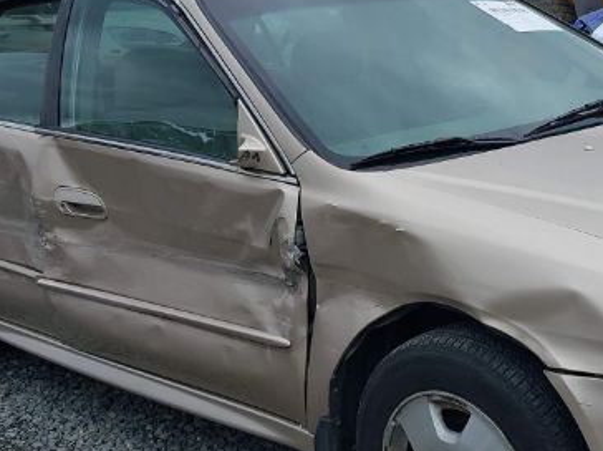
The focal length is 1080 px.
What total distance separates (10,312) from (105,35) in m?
1.00

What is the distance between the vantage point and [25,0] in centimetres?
382

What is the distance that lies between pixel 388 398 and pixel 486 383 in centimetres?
31

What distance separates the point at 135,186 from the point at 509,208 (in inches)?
47.3

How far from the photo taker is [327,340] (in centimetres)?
259

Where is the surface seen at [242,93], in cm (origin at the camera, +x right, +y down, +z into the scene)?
(-15, -34, 283)

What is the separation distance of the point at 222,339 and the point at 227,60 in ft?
2.42

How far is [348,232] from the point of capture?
251cm

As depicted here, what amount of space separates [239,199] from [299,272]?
27 centimetres

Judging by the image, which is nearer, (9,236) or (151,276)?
(151,276)

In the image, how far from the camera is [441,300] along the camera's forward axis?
2.31m

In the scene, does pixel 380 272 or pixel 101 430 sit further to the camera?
pixel 101 430

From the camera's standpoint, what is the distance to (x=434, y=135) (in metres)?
2.78

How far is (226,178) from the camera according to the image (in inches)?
111

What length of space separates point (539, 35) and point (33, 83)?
1.66 m

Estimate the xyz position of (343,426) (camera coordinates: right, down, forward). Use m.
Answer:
(0.10, 0.49, 2.63)

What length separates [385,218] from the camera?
243 centimetres

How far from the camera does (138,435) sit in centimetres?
363

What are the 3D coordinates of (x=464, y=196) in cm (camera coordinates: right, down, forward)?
(37, -7, 240)

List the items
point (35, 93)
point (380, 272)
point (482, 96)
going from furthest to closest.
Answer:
point (35, 93) > point (482, 96) > point (380, 272)

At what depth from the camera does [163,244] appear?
3.02 metres

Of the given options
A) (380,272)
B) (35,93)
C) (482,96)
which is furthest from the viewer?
(35,93)

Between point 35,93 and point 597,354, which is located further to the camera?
point 35,93
